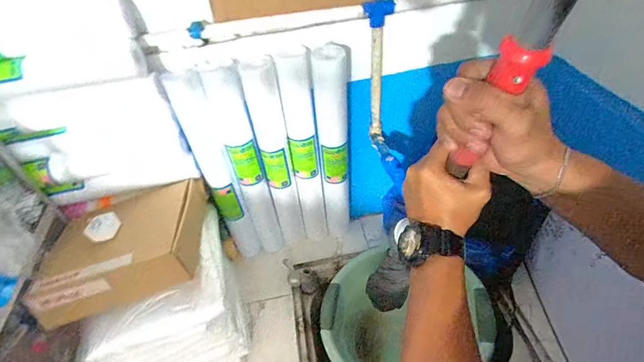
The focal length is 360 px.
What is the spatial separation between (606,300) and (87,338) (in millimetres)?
878

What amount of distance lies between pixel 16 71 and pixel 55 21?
10.0 centimetres

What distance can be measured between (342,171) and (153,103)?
15.58 inches

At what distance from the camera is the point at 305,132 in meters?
0.725

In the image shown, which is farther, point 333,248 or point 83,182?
point 333,248

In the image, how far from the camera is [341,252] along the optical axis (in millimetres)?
919

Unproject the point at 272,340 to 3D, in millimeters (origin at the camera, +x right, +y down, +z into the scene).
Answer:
(-106, 344, 772)

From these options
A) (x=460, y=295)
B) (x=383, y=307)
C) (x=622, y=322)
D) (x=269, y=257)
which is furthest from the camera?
(x=269, y=257)

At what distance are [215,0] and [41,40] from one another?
29.5 cm

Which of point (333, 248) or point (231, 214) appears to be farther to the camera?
point (333, 248)

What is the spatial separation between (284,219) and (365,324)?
0.327 meters

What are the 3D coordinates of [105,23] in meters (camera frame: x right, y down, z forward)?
(-0.321, -0.234, 0.529)

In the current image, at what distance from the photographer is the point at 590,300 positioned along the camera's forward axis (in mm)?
635

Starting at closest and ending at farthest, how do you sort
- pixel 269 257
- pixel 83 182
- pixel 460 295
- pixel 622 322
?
pixel 460 295, pixel 622 322, pixel 83 182, pixel 269 257

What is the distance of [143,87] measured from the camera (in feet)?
1.968

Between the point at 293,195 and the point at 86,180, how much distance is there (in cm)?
41.9

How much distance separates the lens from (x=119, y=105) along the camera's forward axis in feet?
2.022

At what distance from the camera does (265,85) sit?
63.6 cm

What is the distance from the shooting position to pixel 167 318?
60.6 centimetres

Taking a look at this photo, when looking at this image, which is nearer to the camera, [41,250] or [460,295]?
[460,295]

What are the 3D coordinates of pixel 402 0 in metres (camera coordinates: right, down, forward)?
(0.140, -0.314, 0.622)

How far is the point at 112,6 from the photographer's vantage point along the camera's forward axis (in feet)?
1.729

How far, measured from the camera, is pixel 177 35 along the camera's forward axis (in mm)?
607
